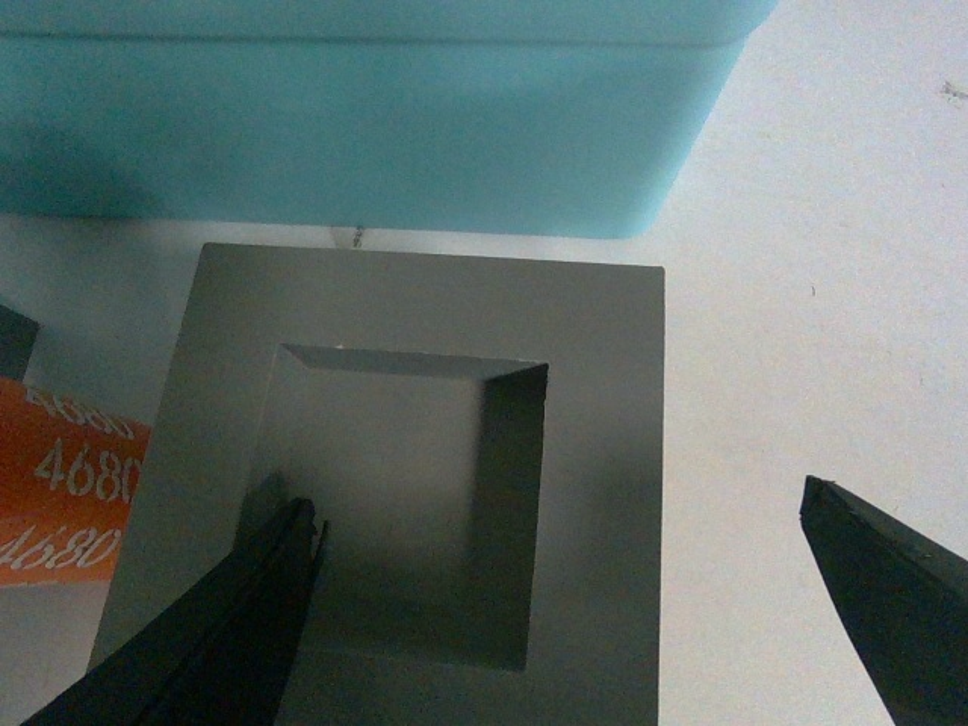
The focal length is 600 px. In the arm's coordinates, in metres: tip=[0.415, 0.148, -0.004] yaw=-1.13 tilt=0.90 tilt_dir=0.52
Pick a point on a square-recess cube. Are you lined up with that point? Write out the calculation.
Square-recess cube: at (605, 456)
Where the gripper would land if it went straight down: (532, 505)
Offset right in the image ≈ 0.011 m
Offset up in the image ≈ 0.008 m
Image right, in the arm's axes = (cos(yaw), sin(yaw)) = (cos(-1.13), sin(-1.13)) = (0.427, -0.904)
Image up, in the arm's axes = (-sin(yaw), cos(yaw)) = (0.904, 0.427)
Move = offset right × image right + offset up × image up = 0.011 × (0.427, -0.904) + 0.008 × (0.904, 0.427) = (0.012, -0.007) m
New position = tip + move = (0.415, 0.148) + (0.012, -0.007) = (0.427, 0.141) m
Length of the move = √(0.012² + (-0.007)²) = 0.014 m
Lined up (within 0.02 m)? 0.014 < 0.02, so yes
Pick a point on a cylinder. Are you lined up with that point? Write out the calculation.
Cylinder: at (68, 501)
Where the gripper would land if it went straight down: (532, 505)
Offset right in the image ≈ -0.102 m
Offset up in the image ≈ 0.003 m
Image right, in the arm's axes = (cos(yaw), sin(yaw)) = (cos(-1.13), sin(-1.13)) = (0.427, -0.904)
Image up, in the arm's axes = (-sin(yaw), cos(yaw)) = (0.904, 0.427)
Move = offset right × image right + offset up × image up = -0.102 × (0.427, -0.904) + 0.003 × (0.904, 0.427) = (-0.041, 0.093) m
New position = tip + move = (0.415, 0.148) + (-0.041, 0.093) = (0.374, 0.241) m
Length of the move = √((-0.041)² + 0.093²) = 0.102 m
Lined up (within 0.02 m)? 0.102 ≥ 0.02, so no
